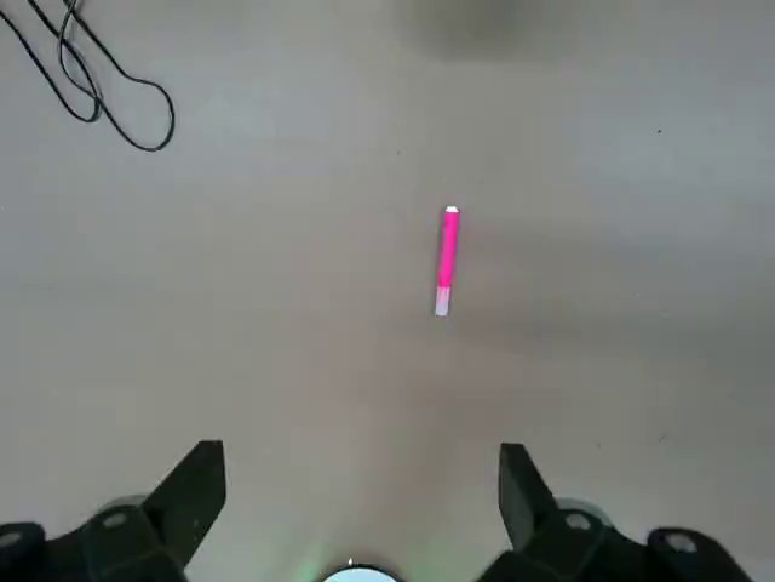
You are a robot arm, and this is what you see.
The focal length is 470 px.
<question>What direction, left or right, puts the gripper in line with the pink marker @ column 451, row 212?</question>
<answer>Right.</answer>
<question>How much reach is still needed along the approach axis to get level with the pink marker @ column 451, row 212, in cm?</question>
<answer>41.2 cm.</answer>
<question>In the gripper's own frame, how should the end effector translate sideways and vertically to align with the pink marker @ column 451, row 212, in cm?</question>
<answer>Right by 7.3 cm; up by 9.9 cm.</answer>
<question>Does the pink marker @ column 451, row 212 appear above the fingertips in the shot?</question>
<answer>Yes.</answer>
